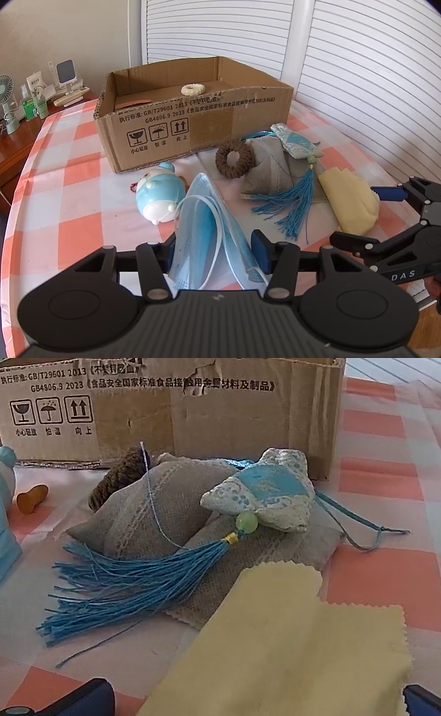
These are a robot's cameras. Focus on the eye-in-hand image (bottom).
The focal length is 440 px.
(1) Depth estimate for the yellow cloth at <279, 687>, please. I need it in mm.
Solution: It's roughly 127 mm from the lens.
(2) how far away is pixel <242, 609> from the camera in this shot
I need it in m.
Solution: 0.150 m, roughly.
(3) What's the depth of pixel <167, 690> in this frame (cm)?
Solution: About 12.5 cm from the camera.
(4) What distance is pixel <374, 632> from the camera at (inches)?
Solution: Depth: 5.7 in.
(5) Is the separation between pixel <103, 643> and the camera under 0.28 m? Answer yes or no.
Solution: Yes.
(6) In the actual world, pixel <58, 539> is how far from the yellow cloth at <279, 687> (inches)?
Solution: roughly 6.2 in
